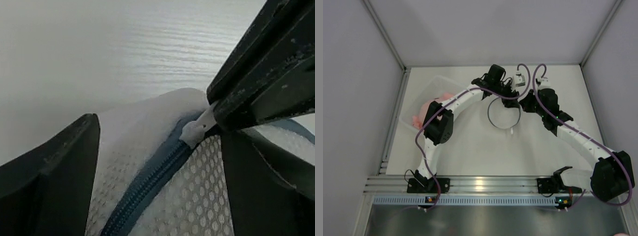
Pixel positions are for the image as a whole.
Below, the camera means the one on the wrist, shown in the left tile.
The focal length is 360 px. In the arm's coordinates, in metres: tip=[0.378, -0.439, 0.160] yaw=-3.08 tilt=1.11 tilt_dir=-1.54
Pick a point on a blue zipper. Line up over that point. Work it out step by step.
Blue zipper: at (134, 217)
Spot straight below the gripper: (149, 144)
Offset right in the picture ≈ -0.009 m
Offset up in the picture ≈ -0.036 m
Picture right, in the arm's axes = (cos(yaw), sin(yaw)) = (cos(-3.08), sin(-3.08)) = (-0.998, -0.062)
Picture up, in the arm's axes = (-sin(yaw), cos(yaw)) = (0.062, -0.998)
Move = offset right × picture right + offset up × picture up = -0.009 × (-0.998, -0.062) + (-0.036) × (0.062, -0.998) = (0.007, 0.036) m
Goal = tip + move = (0.378, -0.439) + (0.007, 0.036) = (0.385, -0.403) m
Length of the move = √(0.007² + 0.036²) = 0.037 m
Already lined up (within 0.02 m)? 0.037 ≥ 0.02, so no
